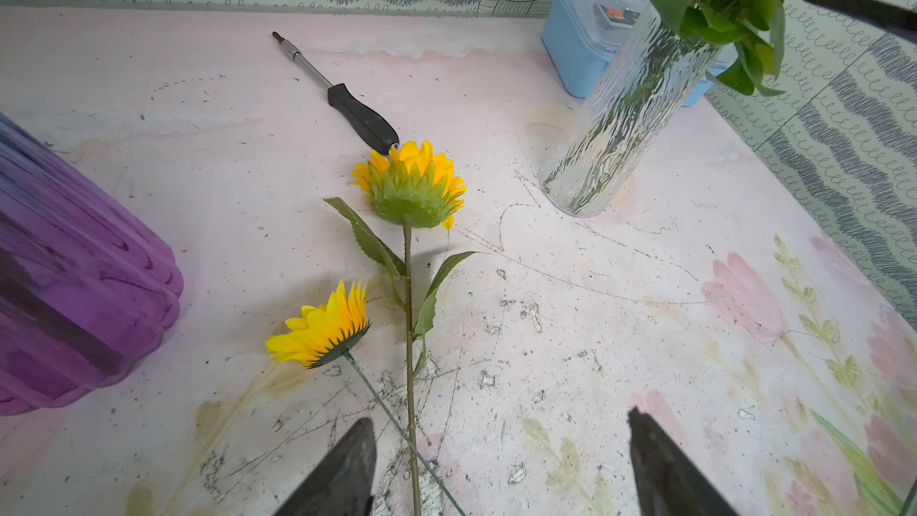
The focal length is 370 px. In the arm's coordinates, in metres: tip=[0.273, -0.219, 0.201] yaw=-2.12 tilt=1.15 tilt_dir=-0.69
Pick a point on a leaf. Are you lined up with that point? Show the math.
Leaf: at (424, 322)
Spot straight below the gripper: (415, 493)
Offset right in the picture ≈ -0.010 m (measured parallel to the ground, though from here the point appears right of the landing spot)
Offset up in the picture ≈ 0.101 m
Picture right, in the arm's axes = (cos(yaw), sin(yaw)) = (cos(-2.12), sin(-2.12)) = (-0.522, -0.853)
Picture up, in the arm's axes = (-sin(yaw), cos(yaw)) = (0.853, -0.522)
Move = offset right * picture right + offset up * picture up = -0.010 * (-0.522, -0.853) + 0.101 * (0.853, -0.522) = (0.091, -0.044) m
Target = tip + move = (0.273, -0.219) + (0.091, -0.044) = (0.364, -0.263) m
Distance to move = sqrt(0.091^2 + (-0.044)^2) = 0.101 m
Lined up (within 0.02 m)? 0.101 >= 0.02, so no
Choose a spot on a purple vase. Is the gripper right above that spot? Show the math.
Purple vase: at (82, 280)
Spot straight below the gripper: (415, 493)
Offset right in the picture ≈ -0.177 m
Offset up in the picture ≈ 0.070 m
Picture right, in the arm's axes = (cos(yaw), sin(yaw)) = (cos(-2.12), sin(-2.12)) = (-0.522, -0.853)
Picture up, in the arm's axes = (-sin(yaw), cos(yaw)) = (0.853, -0.522)
Move = offset right * picture right + offset up * picture up = -0.177 * (-0.522, -0.853) + 0.070 * (0.853, -0.522) = (0.152, 0.114) m
Target = tip + move = (0.273, -0.219) + (0.152, 0.114) = (0.425, -0.105) m
Distance to move = sqrt(0.152^2 + 0.114^2) = 0.190 m
Lined up (within 0.02 m)? 0.190 >= 0.02, so no
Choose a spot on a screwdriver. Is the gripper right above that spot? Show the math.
Screwdriver: at (369, 123)
Spot straight below the gripper: (415, 493)
Offset right in the picture ≈ -0.087 m
Offset up in the picture ≈ 0.270 m
Picture right, in the arm's axes = (cos(yaw), sin(yaw)) = (cos(-2.12), sin(-2.12)) = (-0.522, -0.853)
Picture up, in the arm's axes = (-sin(yaw), cos(yaw)) = (0.853, -0.522)
Move = offset right * picture right + offset up * picture up = -0.087 * (-0.522, -0.853) + 0.270 * (0.853, -0.522) = (0.276, -0.067) m
Target = tip + move = (0.273, -0.219) + (0.276, -0.067) = (0.549, -0.286) m
Distance to move = sqrt(0.276^2 + (-0.067)^2) = 0.284 m
Lined up (within 0.02 m)? 0.284 >= 0.02, so no
